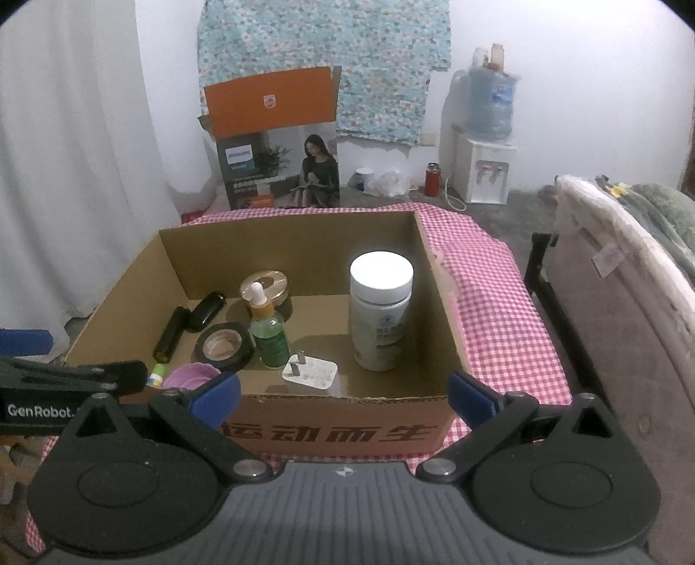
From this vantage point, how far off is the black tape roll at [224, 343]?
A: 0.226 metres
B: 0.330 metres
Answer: B
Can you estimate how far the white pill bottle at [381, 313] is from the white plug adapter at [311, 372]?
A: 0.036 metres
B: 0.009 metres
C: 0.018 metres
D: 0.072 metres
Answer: D
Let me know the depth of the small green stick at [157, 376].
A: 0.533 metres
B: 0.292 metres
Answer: B
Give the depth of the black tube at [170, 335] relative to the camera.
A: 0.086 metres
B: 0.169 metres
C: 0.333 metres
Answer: C
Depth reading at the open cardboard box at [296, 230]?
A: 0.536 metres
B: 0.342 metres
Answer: B
